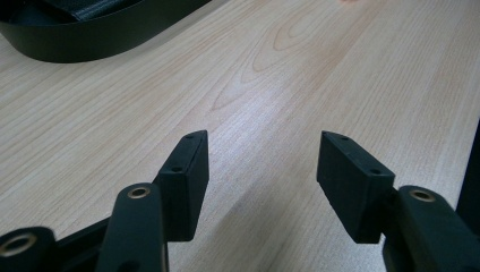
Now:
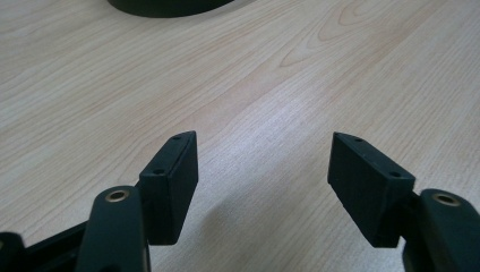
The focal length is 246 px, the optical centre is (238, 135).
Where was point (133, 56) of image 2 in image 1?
[43, 116]
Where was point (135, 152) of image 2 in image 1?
hidden
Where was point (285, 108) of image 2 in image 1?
[219, 162]
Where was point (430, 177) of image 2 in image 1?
hidden
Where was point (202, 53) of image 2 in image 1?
[125, 103]
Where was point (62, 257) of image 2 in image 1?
on the gripper
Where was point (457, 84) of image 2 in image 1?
[395, 107]
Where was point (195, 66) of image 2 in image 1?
[117, 120]
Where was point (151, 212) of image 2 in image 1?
on the gripper
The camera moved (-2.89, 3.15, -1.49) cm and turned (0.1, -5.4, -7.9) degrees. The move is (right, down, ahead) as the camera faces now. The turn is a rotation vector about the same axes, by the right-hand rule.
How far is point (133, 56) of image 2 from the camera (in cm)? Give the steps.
Match in image 1: (43, 116)
Lens distortion: small
With the camera's turn undone = (43, 116) rotated by (-0.1, 5.4, 7.9) degrees = (82, 94)
Disparity in x = 82 − 133 = -51 px
Pixels from centre = 82 − 238 = -156 px
Depth = (focal length × move right − pixels from centre × move ahead) / disparity = (246 × (-2.89) − (-156) × (-1.49)) / (-51) = (-710.94 − 232.44) / (-51) = -943.38 / (-51) = 18.5 cm
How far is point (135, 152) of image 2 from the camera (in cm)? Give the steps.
Match in image 1: hidden, so can't triangulate
Depth ≈ 13.7 cm
